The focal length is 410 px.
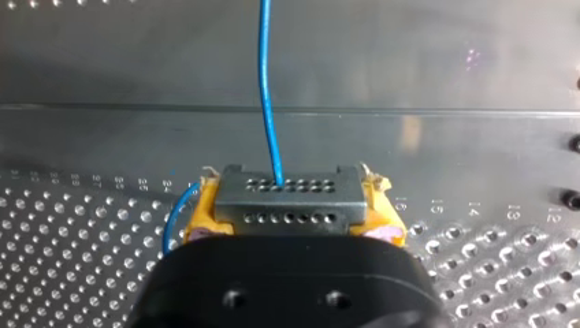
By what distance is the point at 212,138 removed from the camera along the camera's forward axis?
27.1 cm

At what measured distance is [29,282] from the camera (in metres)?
0.359

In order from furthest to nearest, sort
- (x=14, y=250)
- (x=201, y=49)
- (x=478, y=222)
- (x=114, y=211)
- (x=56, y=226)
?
(x=14, y=250) > (x=56, y=226) > (x=114, y=211) > (x=201, y=49) > (x=478, y=222)

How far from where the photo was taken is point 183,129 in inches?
10.84

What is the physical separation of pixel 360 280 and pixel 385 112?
0.173 m

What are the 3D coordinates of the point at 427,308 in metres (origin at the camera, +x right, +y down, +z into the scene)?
(0.024, 0.024, 0.072)

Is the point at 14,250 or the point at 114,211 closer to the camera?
the point at 114,211

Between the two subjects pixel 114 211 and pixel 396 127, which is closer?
pixel 396 127

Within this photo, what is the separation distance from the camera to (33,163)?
322 millimetres

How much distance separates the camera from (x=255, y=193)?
12.2 centimetres

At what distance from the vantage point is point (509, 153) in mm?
221

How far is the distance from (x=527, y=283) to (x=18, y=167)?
371 millimetres

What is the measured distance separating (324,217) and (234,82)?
6.33 inches

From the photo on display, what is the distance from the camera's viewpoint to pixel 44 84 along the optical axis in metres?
0.300

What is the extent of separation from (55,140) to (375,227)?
0.921 ft

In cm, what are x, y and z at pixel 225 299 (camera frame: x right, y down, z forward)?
(-1.1, 2.3, 7.2)

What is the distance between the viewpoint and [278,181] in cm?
12.5

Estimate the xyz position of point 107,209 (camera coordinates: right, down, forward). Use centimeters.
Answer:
(-13.8, 3.1, 31.2)

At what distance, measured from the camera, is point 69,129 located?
0.996 ft

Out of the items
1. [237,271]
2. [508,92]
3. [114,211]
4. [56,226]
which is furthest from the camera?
[56,226]

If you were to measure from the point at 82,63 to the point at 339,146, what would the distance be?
7.39 inches

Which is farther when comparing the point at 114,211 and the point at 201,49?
the point at 114,211

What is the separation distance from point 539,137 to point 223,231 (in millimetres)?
181
